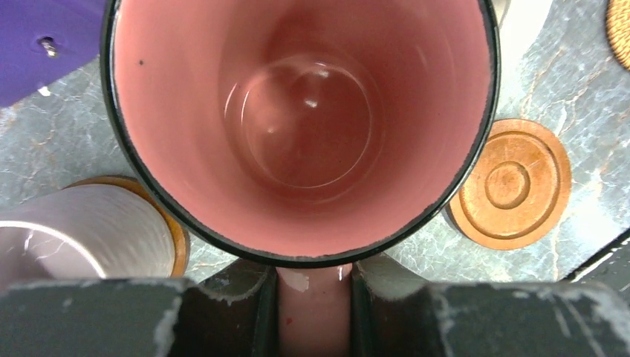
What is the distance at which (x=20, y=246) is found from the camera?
214 millimetres

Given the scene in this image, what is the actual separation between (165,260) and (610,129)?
0.378 meters

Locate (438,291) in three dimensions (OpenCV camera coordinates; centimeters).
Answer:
(1.5, 1.4, 4.1)

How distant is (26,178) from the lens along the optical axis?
0.234 m

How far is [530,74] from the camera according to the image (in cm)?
26.5

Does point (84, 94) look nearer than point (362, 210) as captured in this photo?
No

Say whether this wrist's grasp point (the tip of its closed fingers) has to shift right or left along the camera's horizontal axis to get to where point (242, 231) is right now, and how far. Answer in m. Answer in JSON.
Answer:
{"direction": "left", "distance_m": 0.018}

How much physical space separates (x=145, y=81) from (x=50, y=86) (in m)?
0.220

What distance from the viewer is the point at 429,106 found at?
9.5 cm

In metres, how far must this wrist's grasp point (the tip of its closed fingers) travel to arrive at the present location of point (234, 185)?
0.052

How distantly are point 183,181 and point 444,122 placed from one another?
0.231 ft

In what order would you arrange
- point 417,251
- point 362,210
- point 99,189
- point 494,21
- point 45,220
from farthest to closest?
1. point 417,251
2. point 99,189
3. point 45,220
4. point 362,210
5. point 494,21

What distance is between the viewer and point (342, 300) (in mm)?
90

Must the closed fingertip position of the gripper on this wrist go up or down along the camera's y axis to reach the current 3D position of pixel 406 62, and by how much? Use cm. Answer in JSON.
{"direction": "up", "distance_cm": 5.6}

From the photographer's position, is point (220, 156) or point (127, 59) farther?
point (220, 156)

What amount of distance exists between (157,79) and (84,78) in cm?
20.4

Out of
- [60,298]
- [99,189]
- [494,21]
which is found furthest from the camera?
[99,189]

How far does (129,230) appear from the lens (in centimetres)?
19.2

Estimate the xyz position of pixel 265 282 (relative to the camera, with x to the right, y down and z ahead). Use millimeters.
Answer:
(-14, 26, 83)

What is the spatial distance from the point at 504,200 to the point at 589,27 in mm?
160

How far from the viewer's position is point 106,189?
218 millimetres

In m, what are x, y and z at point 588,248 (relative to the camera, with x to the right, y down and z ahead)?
(0.244, 0.062, 0.289)

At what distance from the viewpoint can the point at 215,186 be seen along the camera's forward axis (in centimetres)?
9.6

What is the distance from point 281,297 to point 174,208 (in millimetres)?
39

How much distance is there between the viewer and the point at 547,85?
0.877 ft

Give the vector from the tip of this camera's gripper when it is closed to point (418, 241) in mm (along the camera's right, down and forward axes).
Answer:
(85, 34, 122)

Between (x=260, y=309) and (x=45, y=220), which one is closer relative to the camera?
(x=260, y=309)
